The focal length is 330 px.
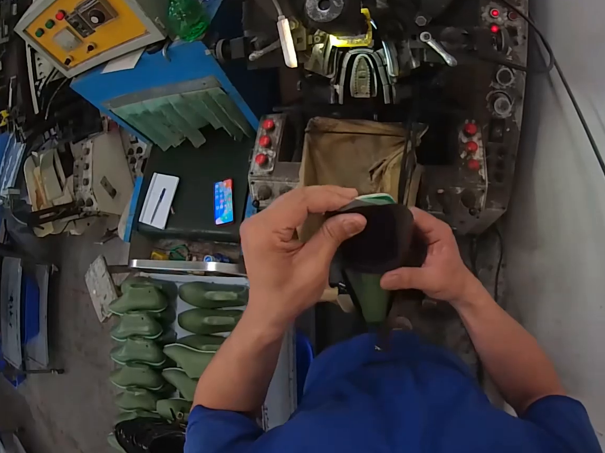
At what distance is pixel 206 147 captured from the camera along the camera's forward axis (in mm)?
1192

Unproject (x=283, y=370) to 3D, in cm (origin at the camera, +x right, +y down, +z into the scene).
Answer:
(-8.4, 52.4, 110.7)

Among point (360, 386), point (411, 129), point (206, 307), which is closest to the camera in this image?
point (360, 386)

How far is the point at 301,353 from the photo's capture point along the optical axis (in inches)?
46.97

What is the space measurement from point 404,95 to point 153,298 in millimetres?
886

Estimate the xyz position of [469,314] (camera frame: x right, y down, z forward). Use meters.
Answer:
(0.208, 0.114, 0.360)

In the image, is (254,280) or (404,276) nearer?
(254,280)

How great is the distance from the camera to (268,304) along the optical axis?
28.1 centimetres

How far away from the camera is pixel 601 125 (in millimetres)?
554

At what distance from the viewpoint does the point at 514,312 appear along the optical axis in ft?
3.870

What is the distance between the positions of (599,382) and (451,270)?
0.692 meters

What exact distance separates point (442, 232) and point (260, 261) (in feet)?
0.698

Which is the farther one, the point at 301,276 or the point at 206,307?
the point at 206,307

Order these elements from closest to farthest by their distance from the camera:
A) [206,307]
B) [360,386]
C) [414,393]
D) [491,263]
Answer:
[414,393], [360,386], [206,307], [491,263]

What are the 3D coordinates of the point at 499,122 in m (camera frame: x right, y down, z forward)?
(0.659, -0.360, 0.917)

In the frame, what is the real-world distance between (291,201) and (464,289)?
24.0cm

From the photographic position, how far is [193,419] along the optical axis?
1.183 ft

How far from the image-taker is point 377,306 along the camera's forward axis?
1.173 feet

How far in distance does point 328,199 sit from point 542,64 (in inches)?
47.12

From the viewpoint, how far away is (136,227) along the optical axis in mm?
1209

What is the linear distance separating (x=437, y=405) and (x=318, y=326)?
3.896 ft

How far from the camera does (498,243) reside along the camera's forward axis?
146.7 cm

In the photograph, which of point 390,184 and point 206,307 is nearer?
point 390,184
